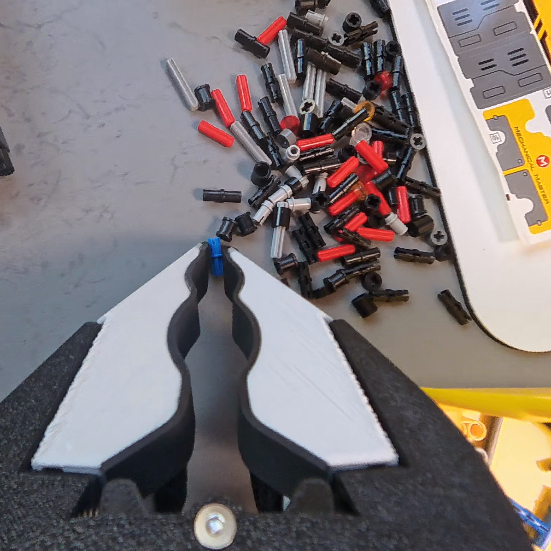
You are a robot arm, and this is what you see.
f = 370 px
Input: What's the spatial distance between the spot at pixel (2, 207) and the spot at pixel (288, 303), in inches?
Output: 4.8 in
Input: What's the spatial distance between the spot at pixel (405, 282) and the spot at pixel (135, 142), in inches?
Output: 5.1 in
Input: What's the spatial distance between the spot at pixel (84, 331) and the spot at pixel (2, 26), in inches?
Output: 5.8 in
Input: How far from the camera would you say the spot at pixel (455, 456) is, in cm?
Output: 7.0 cm
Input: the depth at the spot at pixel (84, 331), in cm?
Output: 8.6 cm
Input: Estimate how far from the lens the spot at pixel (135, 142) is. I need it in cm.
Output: 15.1 cm
